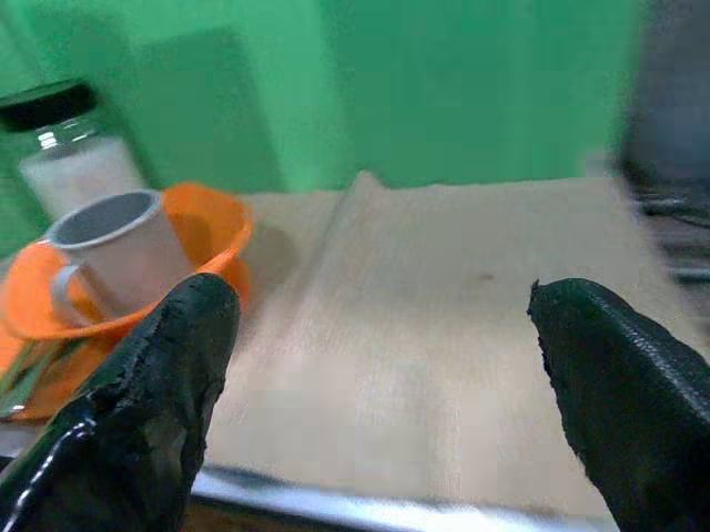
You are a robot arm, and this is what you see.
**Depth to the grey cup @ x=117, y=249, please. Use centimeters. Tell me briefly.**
30.7 centimeters.

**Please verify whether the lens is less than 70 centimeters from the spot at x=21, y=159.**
yes

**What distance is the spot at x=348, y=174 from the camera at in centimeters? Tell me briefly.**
Close to 46.3 centimeters.

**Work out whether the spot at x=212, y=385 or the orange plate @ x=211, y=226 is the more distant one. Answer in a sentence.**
It would be the orange plate @ x=211, y=226.

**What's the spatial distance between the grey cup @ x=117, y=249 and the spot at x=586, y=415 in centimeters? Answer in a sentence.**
That's roughly 30.8 centimeters.

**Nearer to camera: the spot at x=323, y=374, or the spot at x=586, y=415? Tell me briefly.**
The spot at x=586, y=415.

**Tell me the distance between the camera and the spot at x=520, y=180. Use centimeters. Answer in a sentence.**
The spot at x=520, y=180 sits about 41.5 centimeters away.

